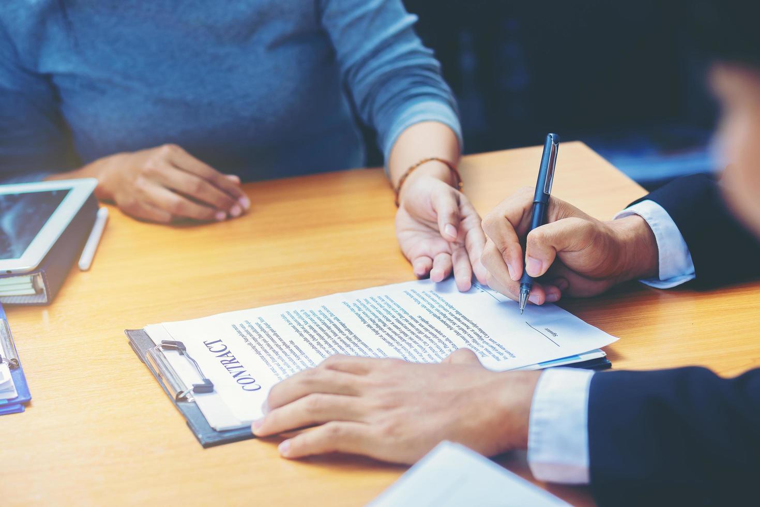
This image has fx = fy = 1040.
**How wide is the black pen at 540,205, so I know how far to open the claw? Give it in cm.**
1.0 cm

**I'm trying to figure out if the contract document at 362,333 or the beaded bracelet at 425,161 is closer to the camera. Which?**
the contract document

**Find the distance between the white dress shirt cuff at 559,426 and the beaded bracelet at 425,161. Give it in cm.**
39.0 cm

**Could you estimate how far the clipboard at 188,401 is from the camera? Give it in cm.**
63.2 cm

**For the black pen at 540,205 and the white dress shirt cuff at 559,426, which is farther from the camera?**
the black pen

